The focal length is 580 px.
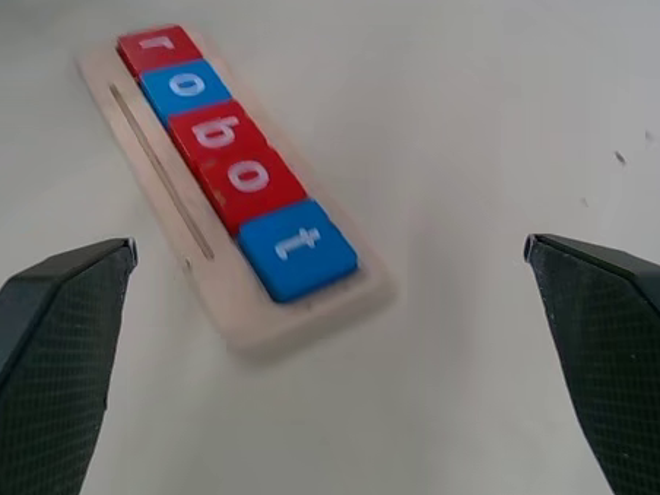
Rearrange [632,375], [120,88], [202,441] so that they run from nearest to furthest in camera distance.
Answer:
[632,375], [202,441], [120,88]

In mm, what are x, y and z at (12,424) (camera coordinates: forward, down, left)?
(61, 19, 34)

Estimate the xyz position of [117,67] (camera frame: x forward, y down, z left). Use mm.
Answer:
(246, -80, 94)

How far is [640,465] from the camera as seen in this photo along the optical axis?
75 mm

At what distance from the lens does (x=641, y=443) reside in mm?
75

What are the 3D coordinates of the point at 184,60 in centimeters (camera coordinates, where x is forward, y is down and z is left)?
(24.3, -8.1, 6.3)

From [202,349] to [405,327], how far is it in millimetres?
64

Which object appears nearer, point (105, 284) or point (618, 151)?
point (105, 284)

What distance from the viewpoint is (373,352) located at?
18.3 centimetres

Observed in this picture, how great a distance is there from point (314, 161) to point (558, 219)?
0.320 ft

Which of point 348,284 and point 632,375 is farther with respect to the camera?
point 348,284

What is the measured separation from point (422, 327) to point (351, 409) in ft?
0.120

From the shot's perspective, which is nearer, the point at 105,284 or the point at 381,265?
the point at 105,284

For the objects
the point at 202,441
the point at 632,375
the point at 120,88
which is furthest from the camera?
the point at 120,88

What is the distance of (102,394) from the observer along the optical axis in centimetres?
8.8

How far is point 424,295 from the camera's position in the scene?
0.196 metres

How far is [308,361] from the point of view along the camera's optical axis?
178 millimetres

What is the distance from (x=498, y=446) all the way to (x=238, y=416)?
74mm

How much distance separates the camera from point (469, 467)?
0.165 meters

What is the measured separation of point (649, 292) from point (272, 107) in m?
0.192

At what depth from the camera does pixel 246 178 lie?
0.205 metres

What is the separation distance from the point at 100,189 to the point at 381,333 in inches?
4.46

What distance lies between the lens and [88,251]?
91 millimetres
